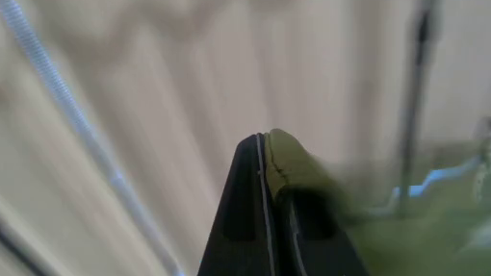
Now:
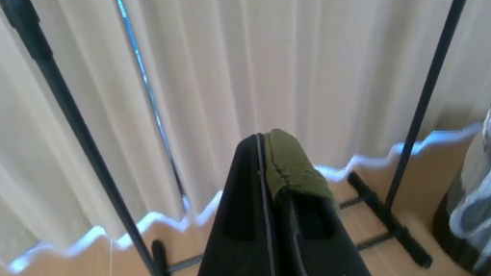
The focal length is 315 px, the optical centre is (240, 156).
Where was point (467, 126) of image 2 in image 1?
[465, 160]
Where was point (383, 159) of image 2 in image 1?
[384, 207]
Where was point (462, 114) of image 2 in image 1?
[457, 151]
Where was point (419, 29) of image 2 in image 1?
[392, 87]
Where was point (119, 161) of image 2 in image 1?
[111, 256]
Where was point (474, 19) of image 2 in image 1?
[447, 67]
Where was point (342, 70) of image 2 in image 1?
[321, 137]
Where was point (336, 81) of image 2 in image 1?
[317, 147]
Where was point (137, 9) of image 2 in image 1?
[100, 130]
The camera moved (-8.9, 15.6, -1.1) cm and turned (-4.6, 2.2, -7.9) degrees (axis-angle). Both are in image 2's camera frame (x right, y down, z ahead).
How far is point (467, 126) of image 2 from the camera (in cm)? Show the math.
Same point in image 1: (465, 160)
Lens distortion: small
With the camera's turn undone = (465, 160) rotated by (4.6, -2.2, 7.9) degrees = (446, 164)
Disparity in y = 164 - 126 = 38 px
Pixels from centre = 164 - 156 = 8 px
Depth = (focal length * move down - pixels from centre * move ahead) / disparity = (315 * 15.6 - 8 * (-1.1)) / 38 = (4914 - (-8.8)) / 38 = 4922.8 / 38 = 129.5 cm
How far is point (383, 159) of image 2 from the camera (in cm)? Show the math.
Same point in image 1: (384, 207)
Lens distortion: small
With the camera's turn undone = (384, 207) rotated by (4.6, -2.2, 7.9) degrees = (362, 199)
Disparity in y = 199 - 159 = 40 px
Pixels from centre = 199 - 156 = 43 px
Depth = (focal length * move down - pixels from centre * move ahead) / disparity = (315 * 15.6 - 43 * (-1.1)) / 40 = (4914 - (-47.3)) / 40 = 4961.3 / 40 = 124.0 cm
